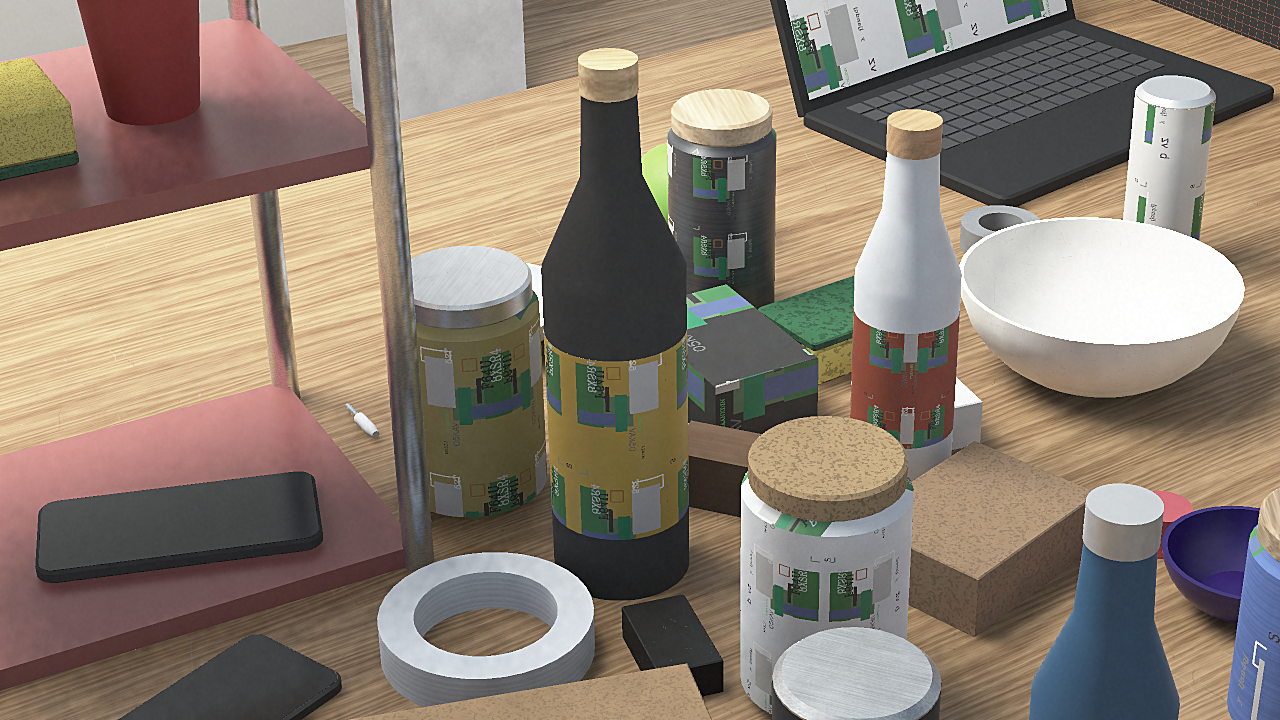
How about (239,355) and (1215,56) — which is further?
(1215,56)

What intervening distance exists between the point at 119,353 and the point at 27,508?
209 millimetres

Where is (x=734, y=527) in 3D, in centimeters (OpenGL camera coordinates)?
(5.4, -9.6, -127.1)

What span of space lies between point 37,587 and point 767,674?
0.410 meters

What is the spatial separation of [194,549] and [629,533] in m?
0.244

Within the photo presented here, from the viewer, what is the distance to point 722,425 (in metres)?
1.341

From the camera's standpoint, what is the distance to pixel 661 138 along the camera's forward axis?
1765mm

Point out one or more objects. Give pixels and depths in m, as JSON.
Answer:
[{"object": "bowl", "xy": [1099, 303], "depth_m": 1.471}]

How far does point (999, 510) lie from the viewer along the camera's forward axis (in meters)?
1.211

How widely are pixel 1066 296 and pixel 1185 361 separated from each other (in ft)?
0.483

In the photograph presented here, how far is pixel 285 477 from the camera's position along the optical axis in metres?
1.288

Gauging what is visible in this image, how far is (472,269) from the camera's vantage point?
1.252 meters

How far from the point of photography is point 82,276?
5.149 feet

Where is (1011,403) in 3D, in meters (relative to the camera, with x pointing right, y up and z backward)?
(0.234, -0.027, -1.388)

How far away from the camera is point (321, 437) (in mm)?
1343

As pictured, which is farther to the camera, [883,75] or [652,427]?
[883,75]

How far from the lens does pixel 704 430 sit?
1.298m

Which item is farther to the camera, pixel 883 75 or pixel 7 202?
pixel 883 75
